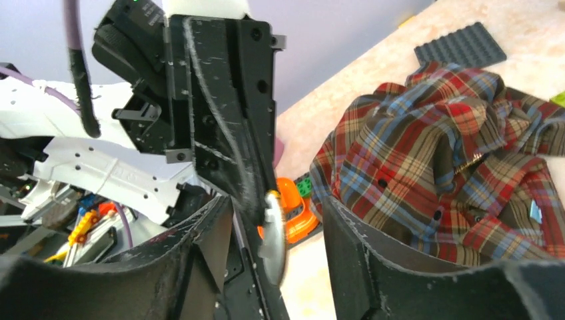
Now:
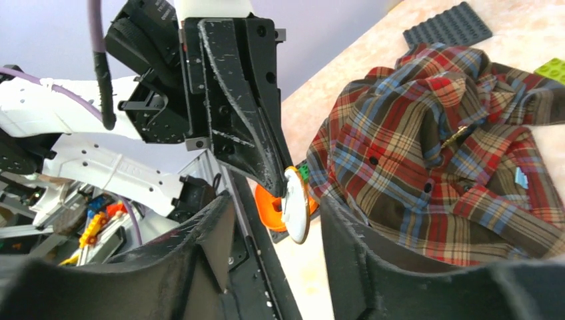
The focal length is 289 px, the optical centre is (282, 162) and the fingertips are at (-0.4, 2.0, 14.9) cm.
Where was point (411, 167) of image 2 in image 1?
[422, 193]
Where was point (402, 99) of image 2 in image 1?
[418, 123]
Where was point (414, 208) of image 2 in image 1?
[421, 235]
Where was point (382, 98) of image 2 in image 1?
[396, 120]
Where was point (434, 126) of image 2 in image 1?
[449, 152]
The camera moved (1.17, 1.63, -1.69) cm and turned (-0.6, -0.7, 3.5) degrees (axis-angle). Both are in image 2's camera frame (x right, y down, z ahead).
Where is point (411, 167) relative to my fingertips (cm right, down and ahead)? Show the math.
Match in image 1: (422, 193)
Lens distortion: small
Corrected for the turn = (422, 193) rotated by (0.6, 0.7, -3.5) degrees = (428, 181)
Shift in x = 428 - 411 = 17 px
Pixels from centre = 428 - 282 = 146 px
Depth = (focal length · move right - pixels from centre · move ahead) / shift = (289 · 1.17 - 146 · (-1.69)) / 17 = (338.13 - (-246.74)) / 17 = 584.87 / 17 = 34.4 cm
Right of the camera = (x - centre x) · depth / focal length = (411 - 282) · 34.4 / 289 = 15.4 cm
Down from the camera = (y - centre y) · depth / focal length = (167 - 162) · 34.4 / 289 = 0.6 cm
Offset = (right, down, depth) - fingertips = (15.4, 0.6, 34.4) - (-0.4, 2.0, 14.9) = (15.8, -1.4, 19.5) cm
Between the fingers? no
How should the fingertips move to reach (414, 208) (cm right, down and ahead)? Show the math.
Match in image 1: (421, 235)
Lens distortion: small, but there's too little parallax to triangulate reliably
Depth ≈ 35.7 cm
Right of the camera = (x - centre x) · depth / focal length = (414 - 282) · 35.7 / 289 = 16.3 cm
Down from the camera = (y - centre y) · depth / focal length = (208 - 162) · 35.7 / 289 = 5.7 cm
Offset = (right, down, depth) - fingertips = (16.3, 5.7, 35.7) - (-0.4, 2.0, 14.9) = (16.7, 3.7, 20.8) cm
Between the fingers? no
